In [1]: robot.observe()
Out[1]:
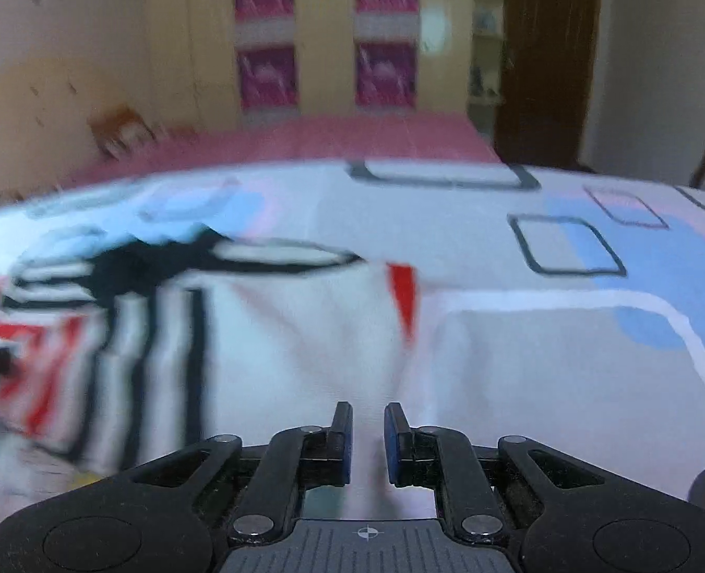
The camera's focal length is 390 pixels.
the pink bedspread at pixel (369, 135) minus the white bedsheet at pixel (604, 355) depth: 131.9 cm
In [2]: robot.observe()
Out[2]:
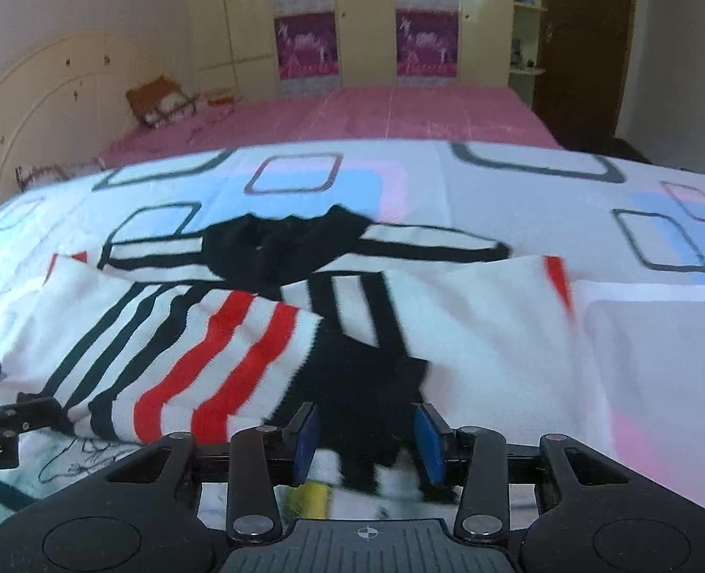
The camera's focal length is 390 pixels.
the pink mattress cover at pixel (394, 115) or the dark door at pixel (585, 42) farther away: the dark door
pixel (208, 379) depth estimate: 21.5 cm
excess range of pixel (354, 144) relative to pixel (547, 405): 32.6 cm
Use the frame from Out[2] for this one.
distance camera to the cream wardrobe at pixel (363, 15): 198.8 cm
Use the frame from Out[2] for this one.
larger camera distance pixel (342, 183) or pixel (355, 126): pixel (355, 126)
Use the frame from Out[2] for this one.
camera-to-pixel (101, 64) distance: 130.9 cm
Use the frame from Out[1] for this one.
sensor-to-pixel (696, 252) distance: 32.2 cm
